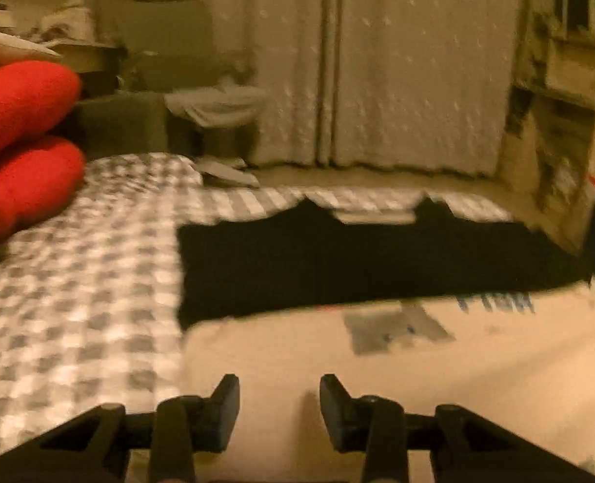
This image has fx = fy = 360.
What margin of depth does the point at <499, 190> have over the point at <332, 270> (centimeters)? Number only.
171.7
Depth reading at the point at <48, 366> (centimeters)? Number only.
18.1
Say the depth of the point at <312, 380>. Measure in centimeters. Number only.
19.2
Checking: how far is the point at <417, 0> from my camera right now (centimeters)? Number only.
158.2
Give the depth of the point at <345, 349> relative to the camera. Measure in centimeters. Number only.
21.6
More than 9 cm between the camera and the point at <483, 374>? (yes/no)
Yes
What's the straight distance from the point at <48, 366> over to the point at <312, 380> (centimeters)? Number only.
16.7
